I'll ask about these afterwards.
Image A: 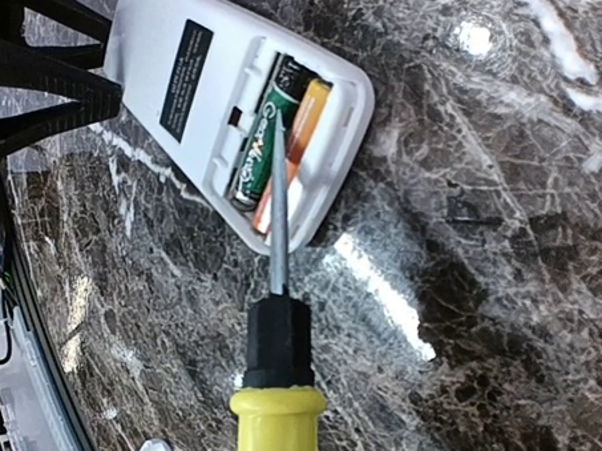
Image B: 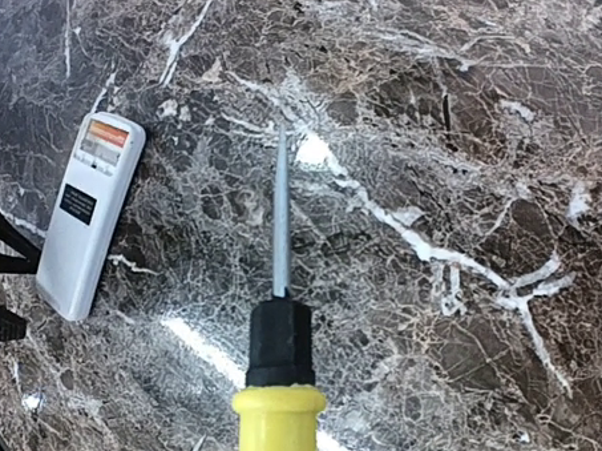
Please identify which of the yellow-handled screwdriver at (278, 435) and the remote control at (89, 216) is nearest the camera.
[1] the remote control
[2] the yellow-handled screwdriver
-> [2] the yellow-handled screwdriver
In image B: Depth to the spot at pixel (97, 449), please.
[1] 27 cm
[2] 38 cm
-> [1] 27 cm
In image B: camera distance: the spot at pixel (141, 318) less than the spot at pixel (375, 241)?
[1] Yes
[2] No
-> [2] No
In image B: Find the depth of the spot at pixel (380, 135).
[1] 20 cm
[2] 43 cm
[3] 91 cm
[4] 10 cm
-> [1] 20 cm
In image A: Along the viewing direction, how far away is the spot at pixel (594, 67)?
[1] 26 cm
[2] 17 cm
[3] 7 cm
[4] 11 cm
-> [3] 7 cm
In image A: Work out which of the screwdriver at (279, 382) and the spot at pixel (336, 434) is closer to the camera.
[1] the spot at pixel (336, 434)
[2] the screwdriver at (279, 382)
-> [2] the screwdriver at (279, 382)
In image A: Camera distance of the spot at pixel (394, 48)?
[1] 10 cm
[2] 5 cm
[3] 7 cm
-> [1] 10 cm
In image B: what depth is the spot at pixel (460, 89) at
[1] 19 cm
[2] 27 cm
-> [1] 19 cm
